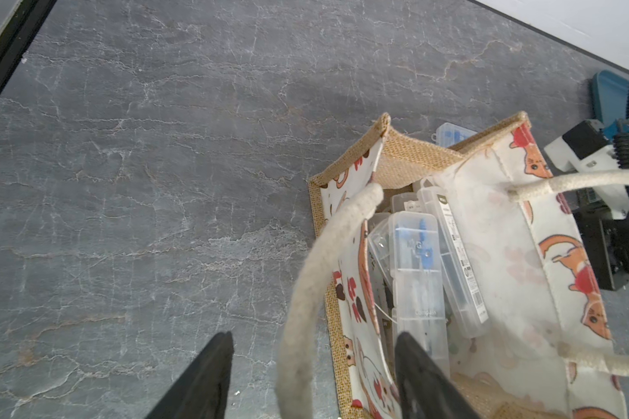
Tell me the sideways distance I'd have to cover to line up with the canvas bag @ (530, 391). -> 164 millimetres to the right
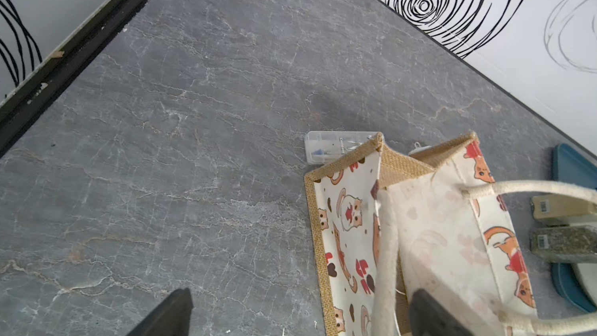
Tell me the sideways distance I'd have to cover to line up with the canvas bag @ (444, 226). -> 169 millimetres to the right
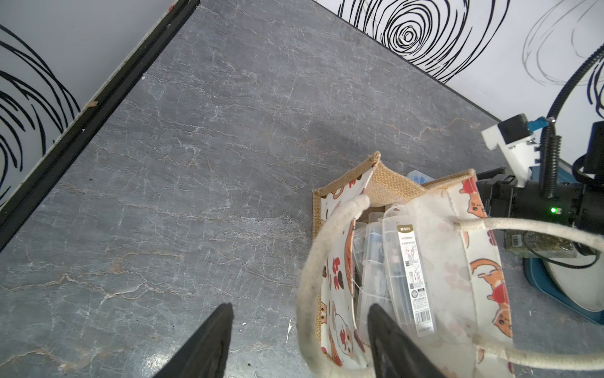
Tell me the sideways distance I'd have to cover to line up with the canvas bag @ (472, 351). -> 177 millimetres to the right
